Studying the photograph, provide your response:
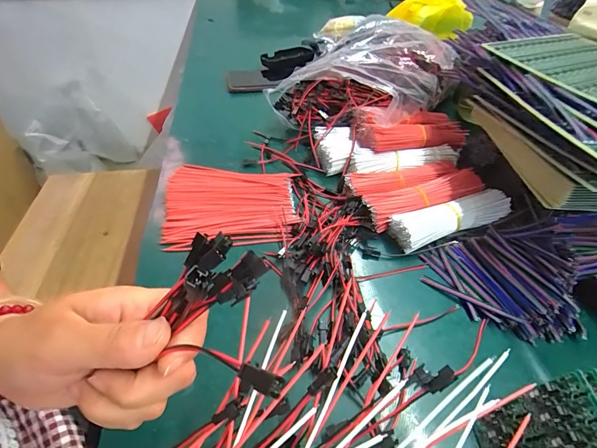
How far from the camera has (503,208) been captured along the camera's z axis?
0.40m

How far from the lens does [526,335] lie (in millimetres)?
312

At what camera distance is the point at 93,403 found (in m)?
0.17

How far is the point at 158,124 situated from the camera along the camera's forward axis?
157.1 centimetres

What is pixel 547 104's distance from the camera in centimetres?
31.3

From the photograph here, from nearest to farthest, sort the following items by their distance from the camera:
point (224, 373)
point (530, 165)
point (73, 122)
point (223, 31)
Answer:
1. point (224, 373)
2. point (530, 165)
3. point (223, 31)
4. point (73, 122)

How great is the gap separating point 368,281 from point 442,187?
15.0cm

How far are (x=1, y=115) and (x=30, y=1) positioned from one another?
426 millimetres

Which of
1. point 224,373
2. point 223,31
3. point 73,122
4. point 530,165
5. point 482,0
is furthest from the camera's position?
point 73,122

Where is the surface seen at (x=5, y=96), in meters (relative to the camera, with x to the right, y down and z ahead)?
(-1.112, -0.483, 1.327)

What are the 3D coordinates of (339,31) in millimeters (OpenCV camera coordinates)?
(88, -410, 745)

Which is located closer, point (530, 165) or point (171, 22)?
point (530, 165)

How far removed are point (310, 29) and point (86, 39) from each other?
0.91 meters

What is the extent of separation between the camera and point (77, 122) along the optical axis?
143.9 centimetres

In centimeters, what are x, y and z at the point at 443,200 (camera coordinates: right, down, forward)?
(16.5, -2.6, 39.8)

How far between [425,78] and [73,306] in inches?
20.34

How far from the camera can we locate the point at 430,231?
376 millimetres

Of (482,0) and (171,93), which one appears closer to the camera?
(482,0)

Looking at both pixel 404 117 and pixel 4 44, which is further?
pixel 4 44

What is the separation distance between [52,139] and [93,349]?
4.826ft

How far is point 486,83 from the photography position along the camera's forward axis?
38.3 centimetres

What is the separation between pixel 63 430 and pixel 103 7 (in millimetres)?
1523

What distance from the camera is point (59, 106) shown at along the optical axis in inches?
55.45
